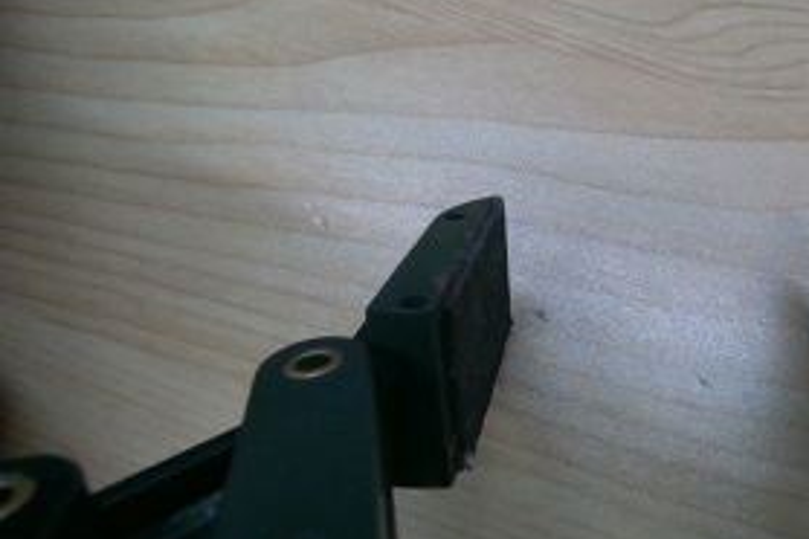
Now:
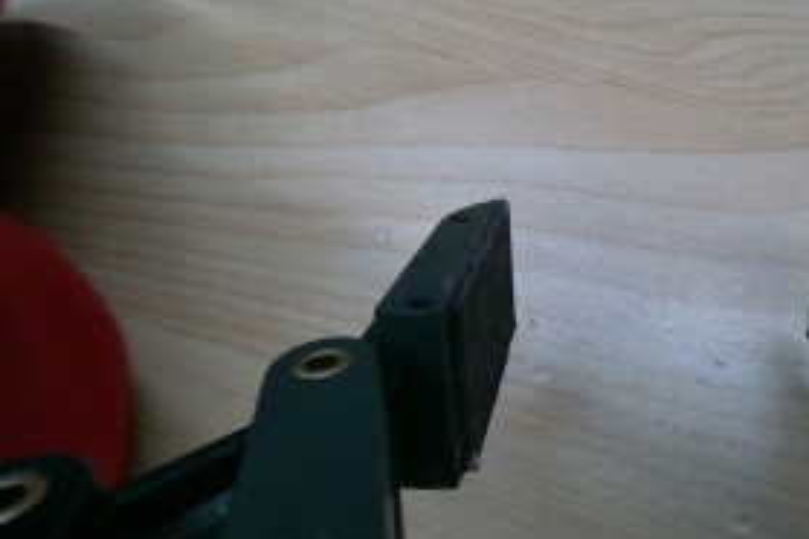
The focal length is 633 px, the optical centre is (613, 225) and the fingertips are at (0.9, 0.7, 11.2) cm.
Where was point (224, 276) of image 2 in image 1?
[123, 258]
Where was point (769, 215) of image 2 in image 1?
[763, 214]
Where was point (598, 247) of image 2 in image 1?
[571, 242]
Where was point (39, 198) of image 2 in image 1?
out of view
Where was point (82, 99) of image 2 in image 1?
out of view
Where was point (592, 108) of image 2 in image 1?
[569, 81]
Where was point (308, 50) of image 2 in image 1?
out of view
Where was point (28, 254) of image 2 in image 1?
out of view
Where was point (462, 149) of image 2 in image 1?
[416, 120]
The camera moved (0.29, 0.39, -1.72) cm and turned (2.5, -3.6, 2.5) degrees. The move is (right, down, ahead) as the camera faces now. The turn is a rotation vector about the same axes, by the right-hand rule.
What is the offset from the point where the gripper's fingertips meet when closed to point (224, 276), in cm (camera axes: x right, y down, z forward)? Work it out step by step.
Same point in image 1: (123, 258)
Lens distortion: small
With the camera's turn undone = (123, 258) rotated by (-2.5, 3.6, -2.5) degrees = (184, 303)
Disparity in x = 184 - 224 = -40 px
Pixels from centre = 184 - 613 = -429 px
Depth = (focal length · move right - pixels from centre · move ahead) / disparity = (633 · 0.29 - (-429) · (-1.72)) / (-40) = (183.57 - 737.88) / (-40) = -554.31 / (-40) = 13.9 cm
Right of the camera = (x - centre x) · depth / focal length = (224 - 613) · 13.9 / 633 = -8.5 cm
Down from the camera = (y - centre y) · depth / focal length = (276 - 225) · 13.9 / 633 = 1.1 cm
From the fingertips = (right, down, depth) - fingertips = (-8.5, 1.1, 13.9) - (0.9, 0.7, 11.2) = (-9.4, 0.4, 2.7) cm
Would the fingertips close on that exact spot? no
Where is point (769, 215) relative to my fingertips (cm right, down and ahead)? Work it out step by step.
Same point in image 1: (763, 214)
Lens distortion: small
With the camera's turn undone = (763, 214) rotated by (-2.5, 3.6, -2.5) degrees = (806, 234)
Disparity in x = 806 - 769 = 37 px
Pixels from centre = 806 - 613 = 193 px
Depth = (focal length · move right - pixels from centre · move ahead) / disparity = (633 · 0.29 - 193 · (-1.72)) / 37 = (183.57 - (-331.96)) / 37 = 515.53 / 37 = 13.9 cm
Right of the camera = (x - centre x) · depth / focal length = (769 - 613) · 13.9 / 633 = 3.4 cm
Down from the camera = (y - centre y) · depth / focal length = (215 - 225) · 13.9 / 633 = -0.2 cm
From the fingertips = (right, down, depth) - fingertips = (3.4, -0.2, 13.9) - (0.9, 0.7, 11.2) = (2.5, -0.9, 2.7) cm
Would the fingertips close on that exact spot? no
